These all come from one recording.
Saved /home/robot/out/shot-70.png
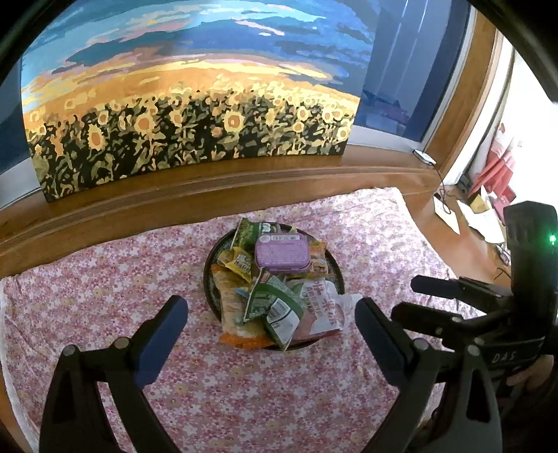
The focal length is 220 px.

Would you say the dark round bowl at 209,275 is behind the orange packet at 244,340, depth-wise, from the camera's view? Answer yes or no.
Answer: Yes
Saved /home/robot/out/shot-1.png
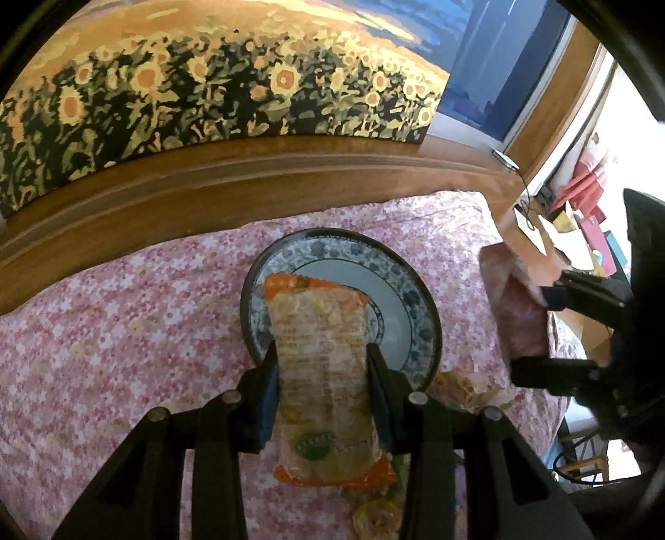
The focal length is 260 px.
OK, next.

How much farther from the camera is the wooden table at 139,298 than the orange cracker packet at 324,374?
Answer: 6.0 centimetres
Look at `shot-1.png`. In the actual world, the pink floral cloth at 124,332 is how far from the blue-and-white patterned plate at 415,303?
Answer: 25.2 centimetres
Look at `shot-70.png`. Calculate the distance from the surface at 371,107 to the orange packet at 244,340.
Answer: 50.3 centimetres
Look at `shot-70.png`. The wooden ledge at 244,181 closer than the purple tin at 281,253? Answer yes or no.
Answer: No
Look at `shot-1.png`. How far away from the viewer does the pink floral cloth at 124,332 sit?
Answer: 14.3 centimetres
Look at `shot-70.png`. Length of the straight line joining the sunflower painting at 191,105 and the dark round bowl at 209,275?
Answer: 20.1 centimetres
